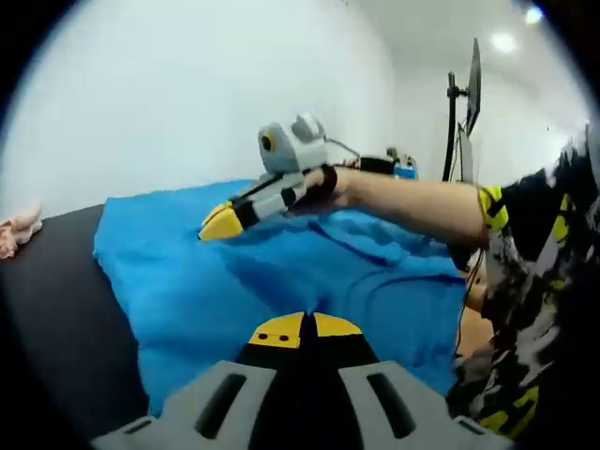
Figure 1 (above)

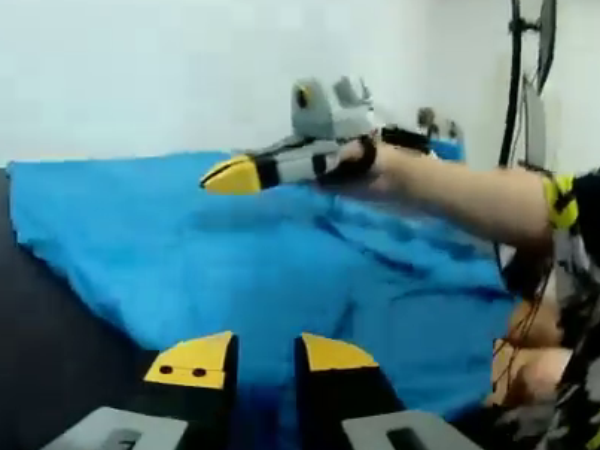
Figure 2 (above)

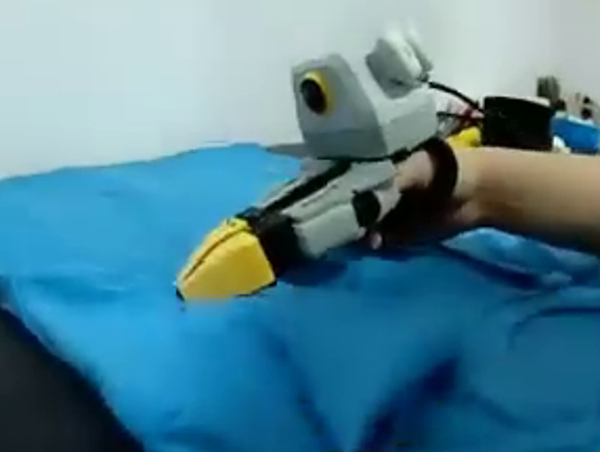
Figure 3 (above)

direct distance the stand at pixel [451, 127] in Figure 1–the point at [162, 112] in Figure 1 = 115.4 cm
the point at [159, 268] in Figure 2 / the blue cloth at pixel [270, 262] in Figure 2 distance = 8.9 cm
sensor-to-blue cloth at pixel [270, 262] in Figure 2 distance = 25.7 cm
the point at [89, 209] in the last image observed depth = 38.1 cm
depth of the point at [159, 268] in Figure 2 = 21.1 cm
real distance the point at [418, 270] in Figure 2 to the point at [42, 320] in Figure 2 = 30.9 cm
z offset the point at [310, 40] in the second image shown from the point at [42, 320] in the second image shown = 79.6 cm
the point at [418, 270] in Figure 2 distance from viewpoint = 29.2 cm
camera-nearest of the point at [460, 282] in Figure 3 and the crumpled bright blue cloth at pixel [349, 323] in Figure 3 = the crumpled bright blue cloth at pixel [349, 323] in Figure 3
